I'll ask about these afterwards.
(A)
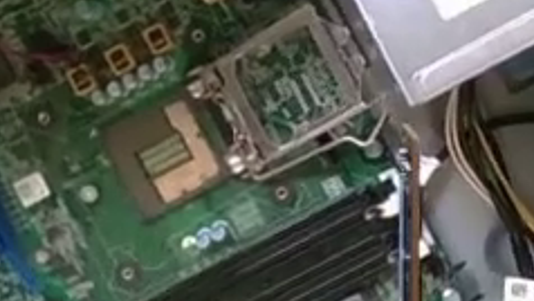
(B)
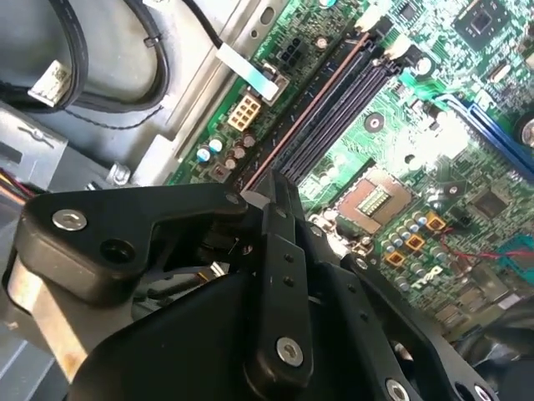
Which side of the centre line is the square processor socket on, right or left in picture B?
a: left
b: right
b
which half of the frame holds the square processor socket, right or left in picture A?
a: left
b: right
a
